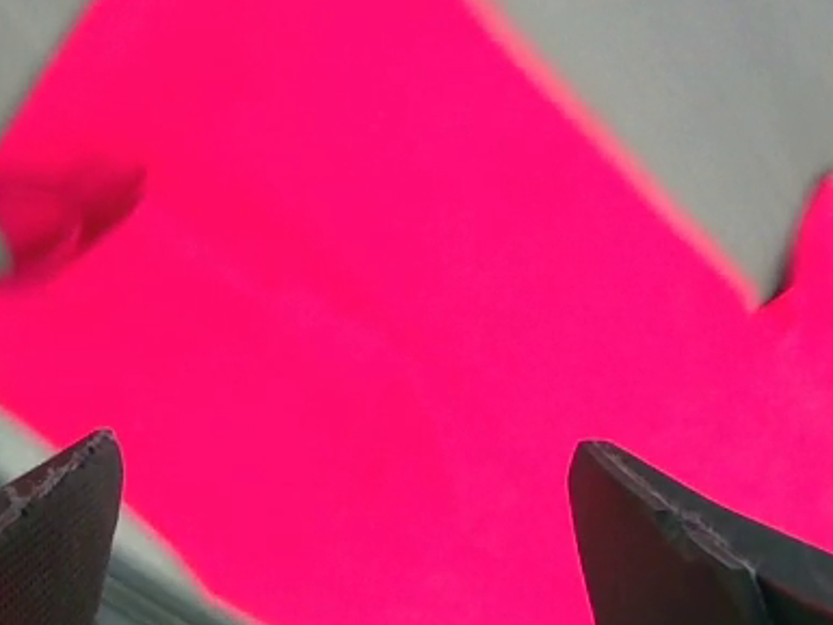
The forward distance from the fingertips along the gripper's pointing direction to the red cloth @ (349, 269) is 19.2 centimetres.
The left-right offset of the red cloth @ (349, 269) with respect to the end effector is 0.5 centimetres to the left.
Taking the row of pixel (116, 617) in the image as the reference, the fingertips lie above it.
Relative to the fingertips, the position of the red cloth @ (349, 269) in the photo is higher.
